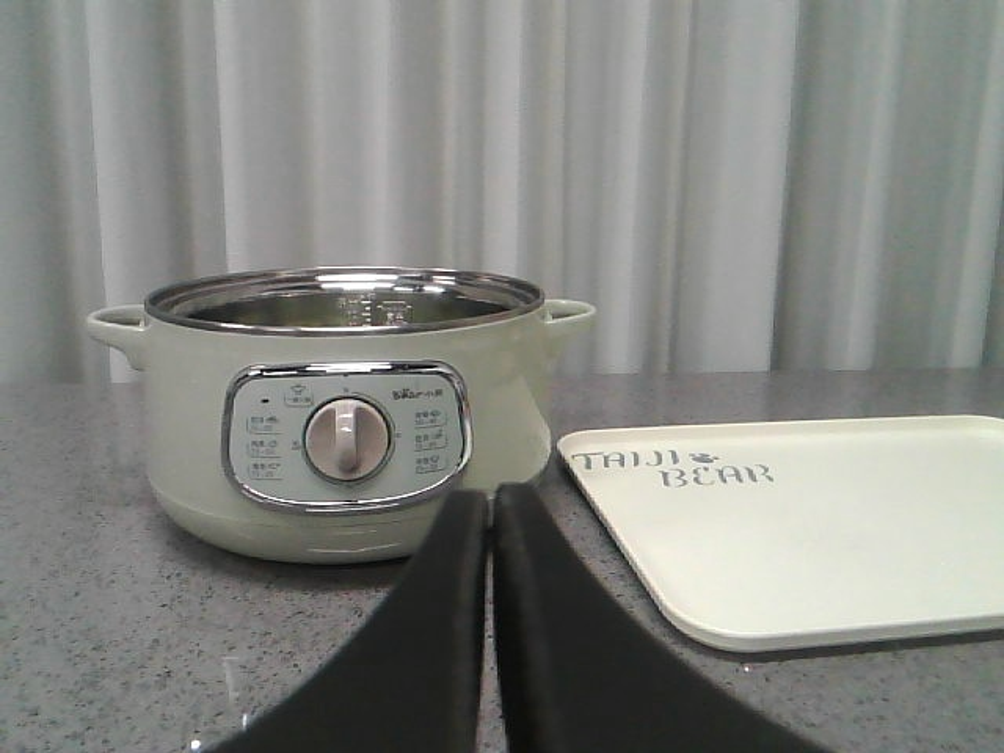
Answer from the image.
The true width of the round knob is 39 mm.
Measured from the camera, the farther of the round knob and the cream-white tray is the cream-white tray.
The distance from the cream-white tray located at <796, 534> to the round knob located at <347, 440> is 268 mm.
